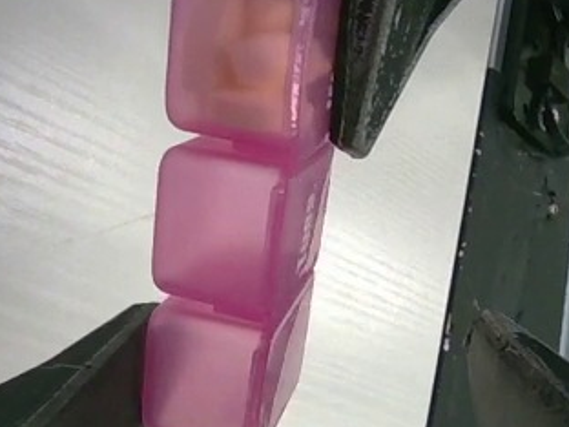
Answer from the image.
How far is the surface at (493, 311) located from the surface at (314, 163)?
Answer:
Around 27.2 centimeters.
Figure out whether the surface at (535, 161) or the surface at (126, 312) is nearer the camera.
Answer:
Should be the surface at (126, 312).
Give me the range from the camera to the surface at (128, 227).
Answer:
About 21.7 centimeters from the camera.
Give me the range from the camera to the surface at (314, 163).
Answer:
I'd estimate 12.3 centimeters.
